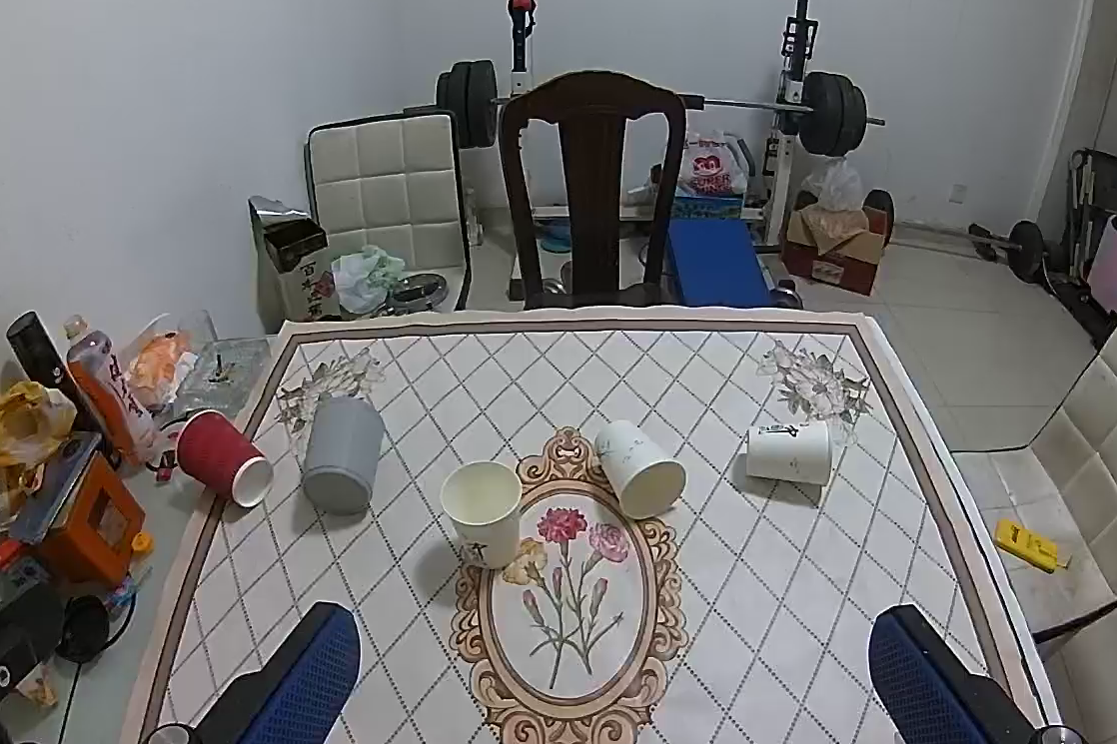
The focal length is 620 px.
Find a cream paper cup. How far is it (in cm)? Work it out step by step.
Position in the image: (484, 514)
Endpoints: (477, 548), (480, 461)
Apparent span = sqrt((480 - 477)^2 + (548 - 461)^2) = 87 px
Physical span ≈ 7.9 cm
Depth = focal length * physical span / apparent span = 620 * 7.9 / 87 = 56.3 cm
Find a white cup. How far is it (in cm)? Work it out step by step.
Position in the image: (638, 469)
Endpoints: (620, 420), (663, 513)
Apparent span = sqrt((663 - 620)^2 + (513 - 420)^2) = 102 px
Physical span ≈ 10.3 cm
Depth = focal length * physical span / apparent span = 620 * 10.3 / 102 = 62.6 cm
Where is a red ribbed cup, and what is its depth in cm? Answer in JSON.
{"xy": [221, 456], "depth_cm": 57.9}
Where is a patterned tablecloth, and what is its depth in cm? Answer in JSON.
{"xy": [768, 654], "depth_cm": 51.5}
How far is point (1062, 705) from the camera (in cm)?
104.8
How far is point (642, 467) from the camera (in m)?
0.58
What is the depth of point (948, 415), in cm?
178.0
